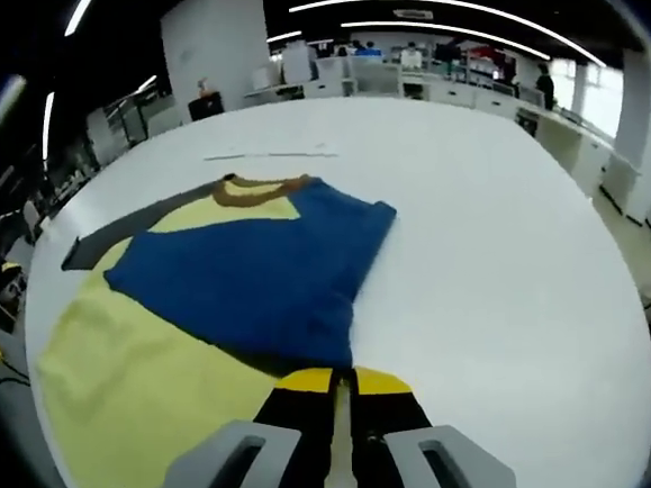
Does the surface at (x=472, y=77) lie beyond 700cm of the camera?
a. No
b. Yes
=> a
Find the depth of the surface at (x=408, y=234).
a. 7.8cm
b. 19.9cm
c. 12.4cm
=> b
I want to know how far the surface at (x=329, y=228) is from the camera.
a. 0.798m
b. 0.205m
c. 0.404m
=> b
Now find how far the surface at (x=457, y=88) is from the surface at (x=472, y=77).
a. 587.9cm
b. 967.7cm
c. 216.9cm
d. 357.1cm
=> d
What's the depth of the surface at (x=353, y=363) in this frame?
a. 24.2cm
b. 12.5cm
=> b
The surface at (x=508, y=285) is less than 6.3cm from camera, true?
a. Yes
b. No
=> b
